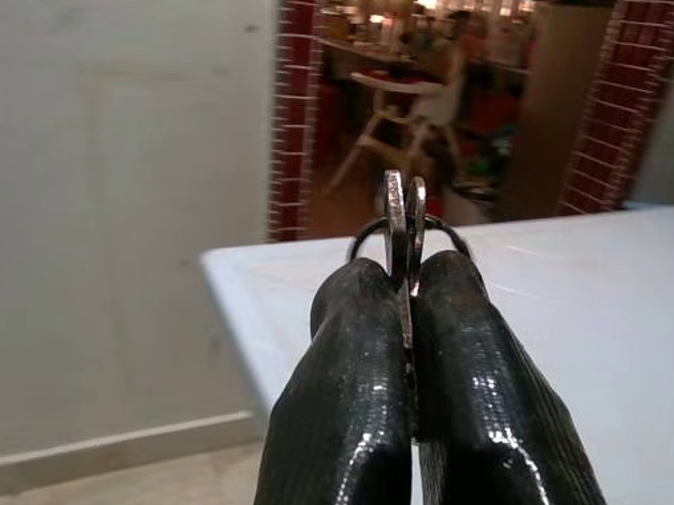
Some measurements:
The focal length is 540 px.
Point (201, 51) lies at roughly 884 mm from the camera.
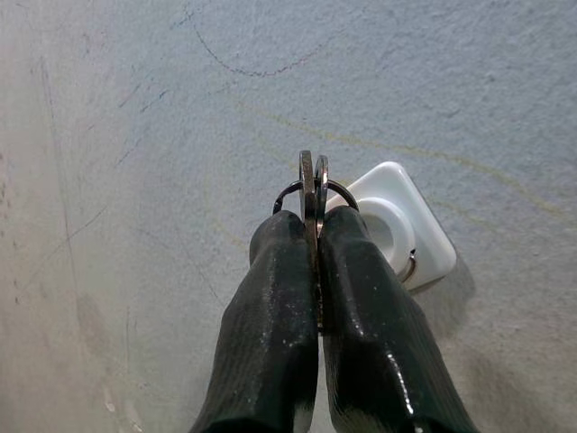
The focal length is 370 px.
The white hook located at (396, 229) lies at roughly 113 mm from the camera.
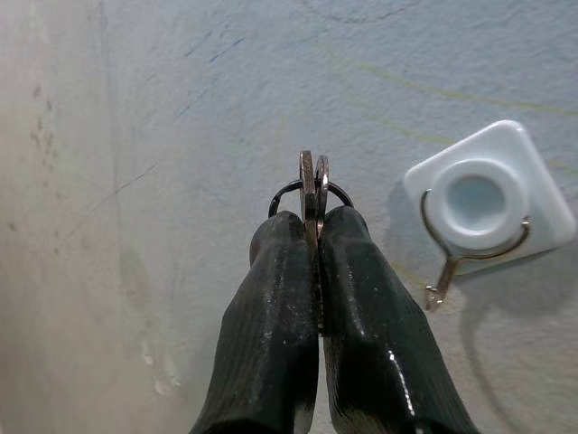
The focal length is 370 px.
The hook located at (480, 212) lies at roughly 111 mm from the camera.
